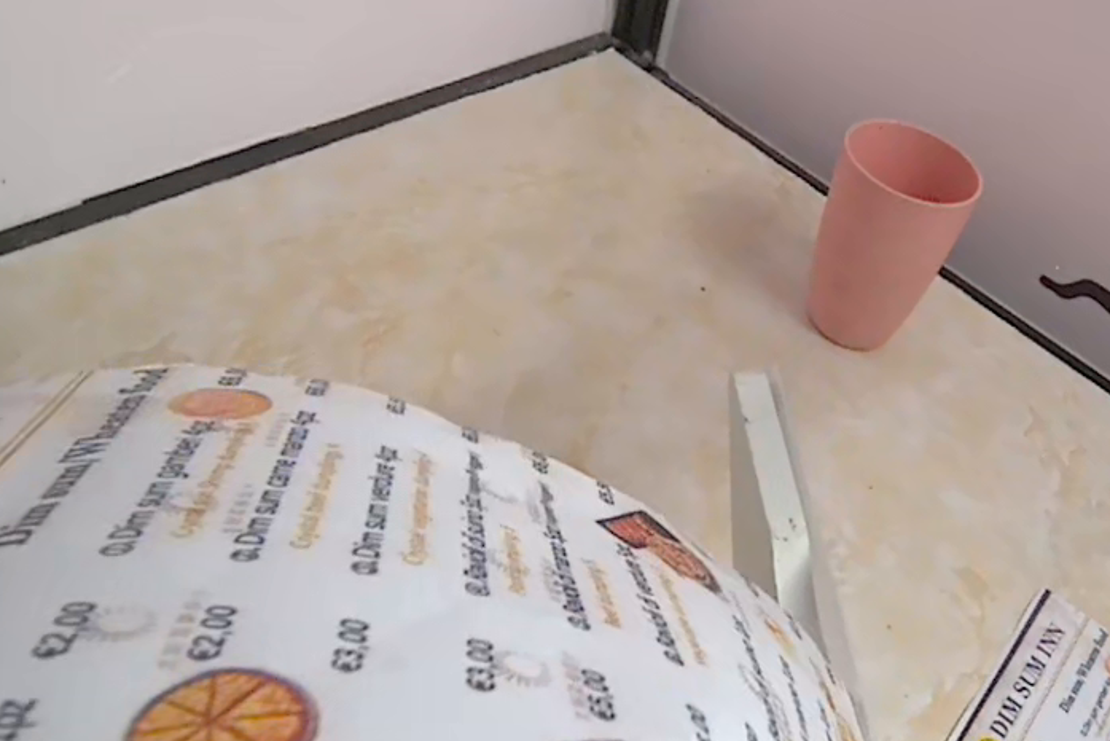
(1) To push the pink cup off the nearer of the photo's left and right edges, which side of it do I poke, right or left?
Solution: left
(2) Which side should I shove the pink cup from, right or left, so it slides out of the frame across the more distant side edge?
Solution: right
